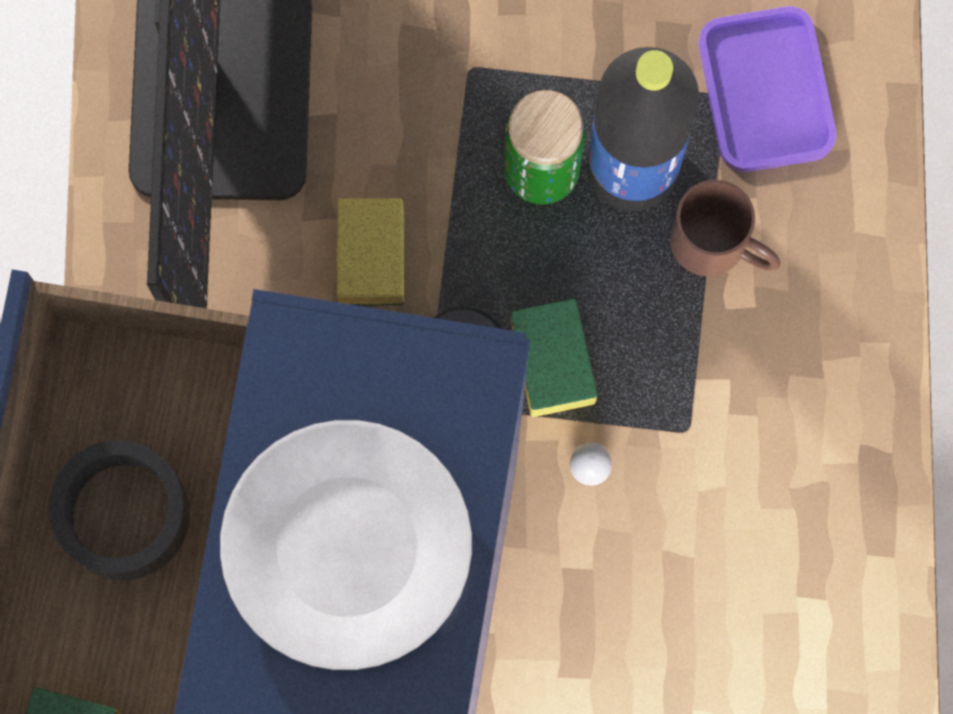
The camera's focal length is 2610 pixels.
From the viewpoint of this photo, the tray seen at (x=767, y=89) is 8 ft away.
The distance from the camera to the spot at pixel (x=261, y=519) is 6 ft.
From the camera's viewpoint, the farther of the bottle seen at (x=641, y=127) and the plate seen at (x=345, y=545) is the bottle.
The plate seen at (x=345, y=545) lies at a distance from the tray seen at (x=767, y=89) of about 3 ft.
The front-to-back separation from the spot at pixel (x=397, y=28) back to the spot at pixel (x=55, y=31) is 3 ft.
